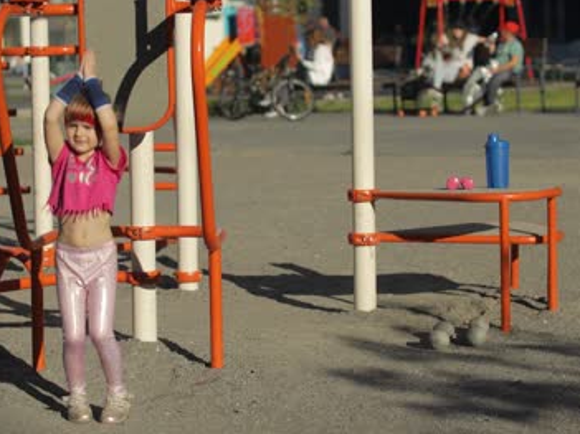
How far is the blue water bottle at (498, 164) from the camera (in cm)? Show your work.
Endpoints: (497, 133), (496, 189)
Real size ≈ 29.5 cm
Size in the image = √((497 - 496)² + (189 - 133)²) = 56 px
Focal length ≈ 1800 px
Distance from the camera = focal length × real size / size in the image = 1800 × 29.5 / 56 = 948.2 cm
